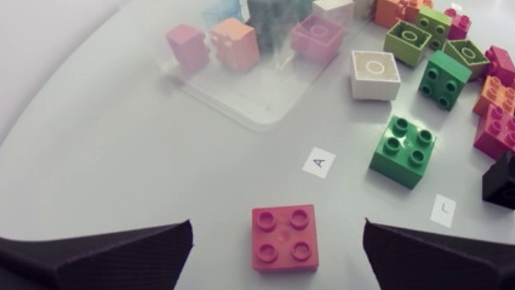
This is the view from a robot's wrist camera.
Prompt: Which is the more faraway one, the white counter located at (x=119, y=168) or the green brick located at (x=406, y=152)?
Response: white counter

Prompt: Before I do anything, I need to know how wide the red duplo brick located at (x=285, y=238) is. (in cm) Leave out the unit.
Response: 3.2

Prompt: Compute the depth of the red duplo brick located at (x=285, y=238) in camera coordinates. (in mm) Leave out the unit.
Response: 128

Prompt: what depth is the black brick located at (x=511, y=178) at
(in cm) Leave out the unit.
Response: 11.4

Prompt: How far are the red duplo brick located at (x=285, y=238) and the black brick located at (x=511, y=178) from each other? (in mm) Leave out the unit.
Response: 134

